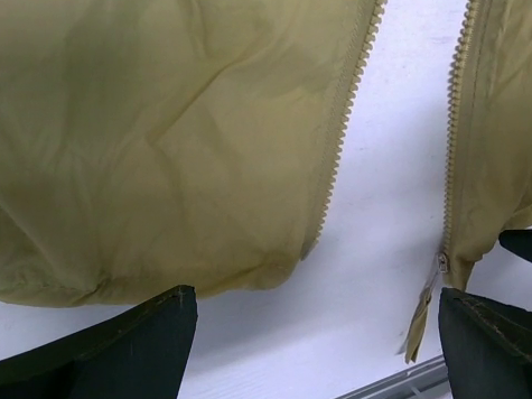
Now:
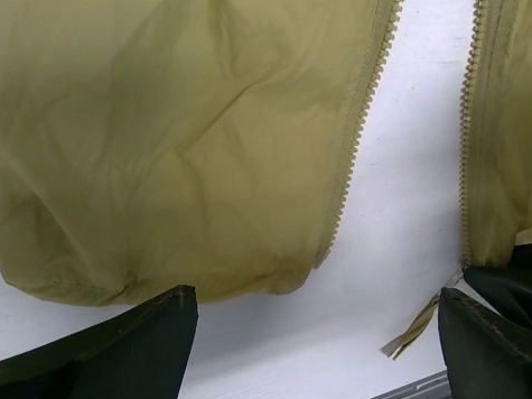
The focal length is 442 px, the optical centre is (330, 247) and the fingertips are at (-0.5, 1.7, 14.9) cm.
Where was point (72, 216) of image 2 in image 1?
[32, 214]
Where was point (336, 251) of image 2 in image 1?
[324, 241]
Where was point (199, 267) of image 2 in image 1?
[178, 263]
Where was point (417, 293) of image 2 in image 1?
[407, 283]
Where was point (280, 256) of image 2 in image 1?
[264, 248]
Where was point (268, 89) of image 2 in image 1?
[246, 70]
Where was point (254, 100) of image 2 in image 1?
[231, 82]
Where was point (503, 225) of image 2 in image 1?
[489, 214]
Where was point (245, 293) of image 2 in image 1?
[228, 289]
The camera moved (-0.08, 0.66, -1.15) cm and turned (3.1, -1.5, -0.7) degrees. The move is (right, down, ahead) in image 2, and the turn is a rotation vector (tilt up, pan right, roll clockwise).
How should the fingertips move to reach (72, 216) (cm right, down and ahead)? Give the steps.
Match in image 1: (32, 214)
Lens distortion: small
Corrected for the turn = (32, 214) rotated by (-3.1, 1.5, 0.7) degrees = (50, 235)
Shift in x = 50 - 72 = -22 px
Pixels from centre = 50 - 330 = -280 px
Depth = (focal length · move right - pixels from centre · move ahead) / shift = (442 · (-0.08) - (-280) · (-1.15)) / (-22) = (-35.36 - 322) / (-22) = -357.36 / (-22) = 16.2 cm
Right of the camera = (x - centre x) · depth / focal length = (72 - 330) · 16.2 / 442 = -9.5 cm
Down from the camera = (y - centre y) · depth / focal length = (216 - 247) · 16.2 / 442 = -1.1 cm
Offset = (right, down, depth) - fingertips = (-9.5, -1.1, 16.2) - (-0.5, 1.7, 14.9) = (-9.0, -2.8, 1.3) cm
If I closed now, would that point be between the fingertips? no
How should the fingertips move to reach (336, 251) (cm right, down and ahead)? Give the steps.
Match in image 1: (324, 241)
Lens distortion: small
Corrected for the turn = (324, 241) rotated by (-3.1, 1.5, 0.7) degrees = (336, 265)
Shift in y = 265 - 251 = 14 px
Pixels from centre = 265 - 247 = 18 px
Depth = (focal length · move down - pixels from centre · move ahead) / shift = (442 · 0.66 - 18 · (-1.15)) / 14 = (291.72 - (-20.7)) / 14 = 312.42 / 14 = 22.3 cm
Right of the camera = (x - centre x) · depth / focal length = (336 - 330) · 22.3 / 442 = 0.3 cm
Down from the camera = (y - centre y) · depth / focal length = (251 - 247) · 22.3 / 442 = 0.2 cm
Offset = (right, down, depth) - fingertips = (0.3, 0.2, 22.3) - (-0.5, 1.7, 14.9) = (0.8, -1.5, 7.4) cm
If I closed now, would that point be between the fingertips? no
